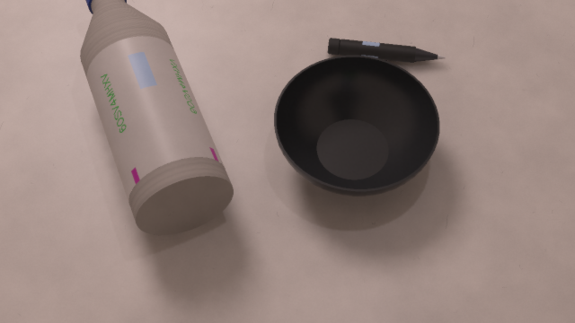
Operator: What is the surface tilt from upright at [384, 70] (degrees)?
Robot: 16
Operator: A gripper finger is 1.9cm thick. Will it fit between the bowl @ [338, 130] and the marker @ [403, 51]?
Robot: yes
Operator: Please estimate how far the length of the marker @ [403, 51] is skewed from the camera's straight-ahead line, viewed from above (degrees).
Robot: 82
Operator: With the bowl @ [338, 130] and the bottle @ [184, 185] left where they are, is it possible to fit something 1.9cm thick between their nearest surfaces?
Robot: yes
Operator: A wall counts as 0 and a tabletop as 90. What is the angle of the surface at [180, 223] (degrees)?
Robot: 0
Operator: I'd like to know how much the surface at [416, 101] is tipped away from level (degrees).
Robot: 62
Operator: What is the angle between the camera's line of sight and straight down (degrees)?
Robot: 32
